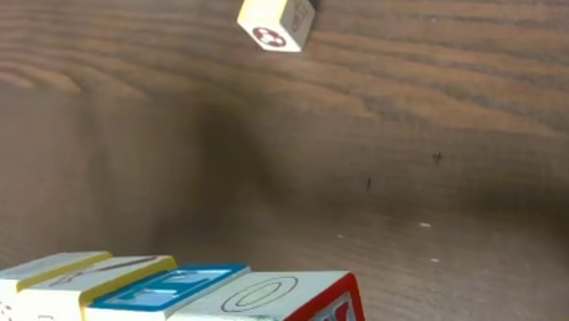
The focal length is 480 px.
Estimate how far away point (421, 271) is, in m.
0.232
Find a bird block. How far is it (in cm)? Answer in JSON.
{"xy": [277, 15], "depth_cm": 27.7}
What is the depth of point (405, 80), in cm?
26.7
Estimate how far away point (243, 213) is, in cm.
28.4
